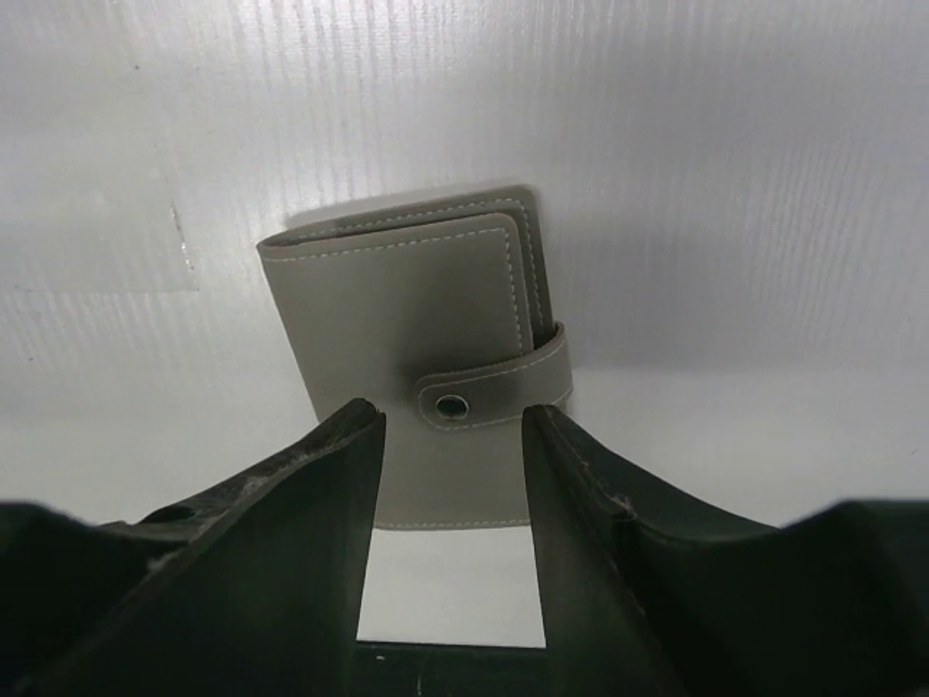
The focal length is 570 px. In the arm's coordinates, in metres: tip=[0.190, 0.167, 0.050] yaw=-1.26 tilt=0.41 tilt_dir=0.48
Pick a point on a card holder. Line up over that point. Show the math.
Card holder: at (392, 334)
Spot straight below the gripper: (459, 381)
Error right in the picture ~ -0.020 m
Error up in the picture ~ 0.014 m
Picture right, in the arm's axes = (cos(yaw), sin(yaw)) = (cos(-1.26), sin(-1.26)) = (0.306, -0.952)
Picture up, in the arm's axes = (-sin(yaw), cos(yaw)) = (0.952, 0.306)
Move = error right * picture right + error up * picture up = -0.020 * (0.306, -0.952) + 0.014 * (0.952, 0.306) = (0.007, 0.023) m
Target = tip + move = (0.190, 0.167) + (0.007, 0.023) = (0.197, 0.190) m
Length of the move = sqrt(0.007**2 + 0.023**2) = 0.024 m
Lined up already (within 0.02 m)? 0.024 >= 0.02, so no
